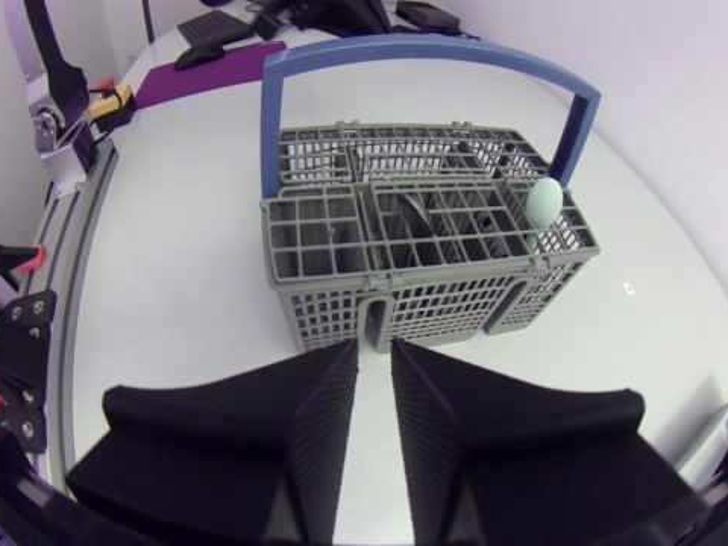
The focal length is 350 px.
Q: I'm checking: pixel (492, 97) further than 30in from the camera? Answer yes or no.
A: no
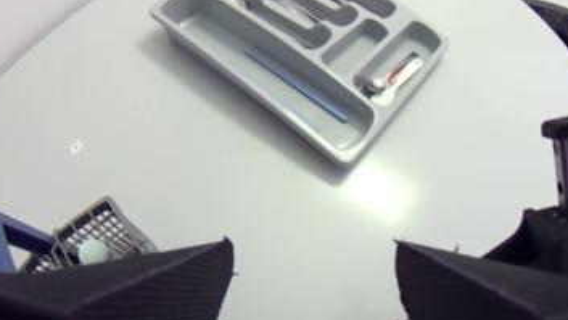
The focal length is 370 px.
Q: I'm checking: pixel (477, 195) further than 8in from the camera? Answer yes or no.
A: yes
